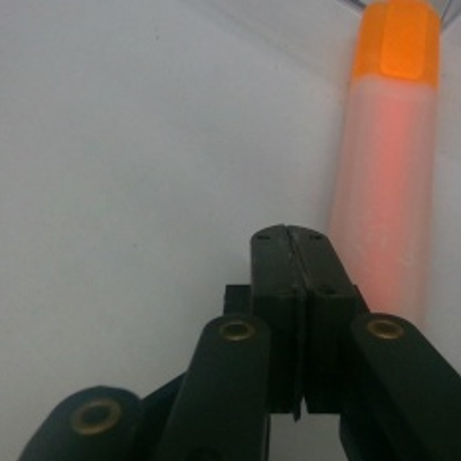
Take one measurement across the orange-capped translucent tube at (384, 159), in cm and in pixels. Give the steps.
Real size ≈ 2.7 cm
Edge pixels: (340, 157), (431, 162)
Size in pixels = √((431 - 340)² + (162 - 157)²) = 91 px
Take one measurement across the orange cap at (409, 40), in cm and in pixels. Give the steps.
Real size ≈ 2.4 cm
Edge pixels: (360, 36), (439, 44)
Size in pixels = √((439 - 360)² + (44 - 36)²) = 79 px
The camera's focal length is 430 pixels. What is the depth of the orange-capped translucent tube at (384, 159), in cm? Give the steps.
Depth = focal length · real size / size in pixels = 430 · 2.7 / 91 = 12.8 cm
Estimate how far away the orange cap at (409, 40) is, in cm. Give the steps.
Depth = focal length · real size / size in pixels = 430 · 2.4 / 79 = 13.1 cm
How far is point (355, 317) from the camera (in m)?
0.074
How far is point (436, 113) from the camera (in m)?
0.136
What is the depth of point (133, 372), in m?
0.108
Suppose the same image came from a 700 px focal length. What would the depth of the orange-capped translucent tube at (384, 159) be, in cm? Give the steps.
Depth = focal length · real size / size in pixels = 700 · 2.7 / 91 = 20.8 cm
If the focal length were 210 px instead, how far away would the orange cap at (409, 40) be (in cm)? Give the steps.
Depth = focal length · real size / size in pixels = 210 · 2.4 / 79 = 6.4 cm
